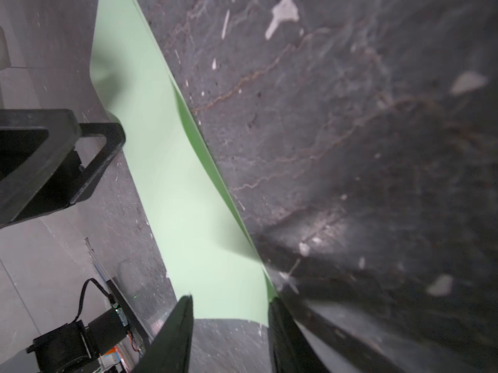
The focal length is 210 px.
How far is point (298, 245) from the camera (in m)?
0.081
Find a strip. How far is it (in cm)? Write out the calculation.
Position in the image: (176, 193)
Edges: (96, 21), (237, 318)
Span in the image = sqrt((237 - 96)**2 + (318 - 21)**2) = 329 px
Physical span ~ 20.7 cm
Depth = focal length * physical span / span in the image = 210 * 20.7 / 329 = 13.2 cm
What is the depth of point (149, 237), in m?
0.200
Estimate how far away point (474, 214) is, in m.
0.045
